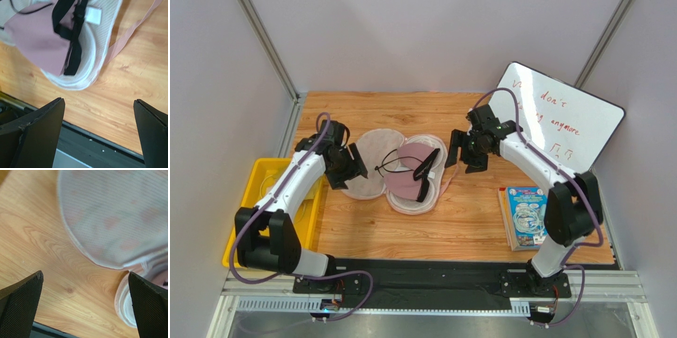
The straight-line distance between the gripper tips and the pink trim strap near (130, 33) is 145 mm.
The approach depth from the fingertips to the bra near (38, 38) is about 159 mm.
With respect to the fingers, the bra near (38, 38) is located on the left.
